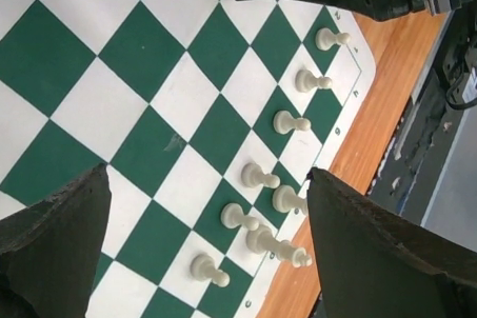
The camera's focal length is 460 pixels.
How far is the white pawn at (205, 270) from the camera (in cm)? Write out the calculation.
Physical span ≈ 2.3 cm
Edges: (194, 258), (220, 287)
Span in pixels = √((220 − 194)² + (287 − 258)²) = 39 px
Depth = focal length × physical span ÷ span in pixels = 460 × 2.3 ÷ 39 = 27.1 cm
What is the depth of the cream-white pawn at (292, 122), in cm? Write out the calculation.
Physical span ≈ 2.4 cm
Edges: (273, 122), (310, 122)
Span in pixels = 310 − 273 = 37 px
Depth = focal length × physical span ÷ span in pixels = 460 × 2.4 ÷ 37 = 29.8 cm
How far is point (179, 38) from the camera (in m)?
0.246
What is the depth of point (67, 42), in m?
0.206
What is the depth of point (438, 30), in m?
0.465
